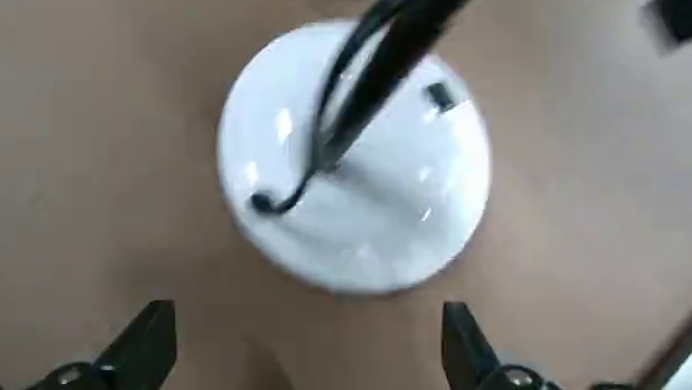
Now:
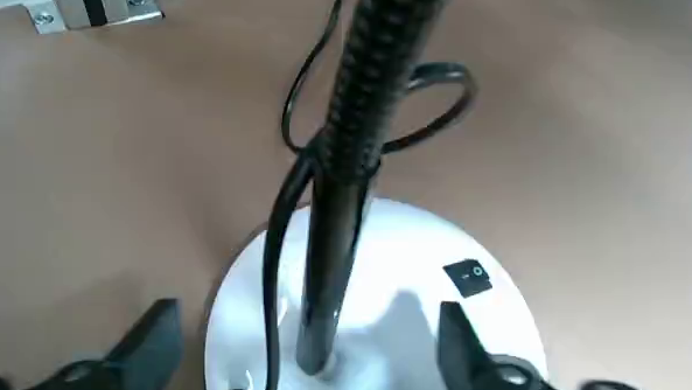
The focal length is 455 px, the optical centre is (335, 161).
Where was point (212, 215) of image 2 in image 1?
[215, 30]
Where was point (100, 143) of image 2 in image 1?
out of view
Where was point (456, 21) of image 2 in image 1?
out of view
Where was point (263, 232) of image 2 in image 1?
[265, 49]
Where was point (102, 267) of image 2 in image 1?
[118, 75]
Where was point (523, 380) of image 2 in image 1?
on the gripper
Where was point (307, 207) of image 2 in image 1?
[304, 27]
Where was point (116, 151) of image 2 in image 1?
out of view
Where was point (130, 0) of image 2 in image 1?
out of view
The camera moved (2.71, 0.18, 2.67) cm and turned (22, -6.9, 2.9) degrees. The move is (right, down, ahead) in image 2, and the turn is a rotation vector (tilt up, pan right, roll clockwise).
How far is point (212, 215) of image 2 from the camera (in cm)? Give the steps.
In image 1: (215, 30)
Lens distortion: small
Without the rotation = (215, 30) rotated by (-22, 6.9, -2.9) degrees = (274, 214)
Shift in x = 274 - 212 = 62 px
Pixels from centre = 274 - 335 = -61 px
Depth = (focal length · move right - pixels from centre · move ahead) / shift = (455 · 2.71 - (-61) · 2.67) / 62 = (1233.05 - (-162.87)) / 62 = 1395.92 / 62 = 22.5 cm
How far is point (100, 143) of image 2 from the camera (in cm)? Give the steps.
In image 1: out of view, so can't triangulate
Depth by eye ≈ 25.1 cm
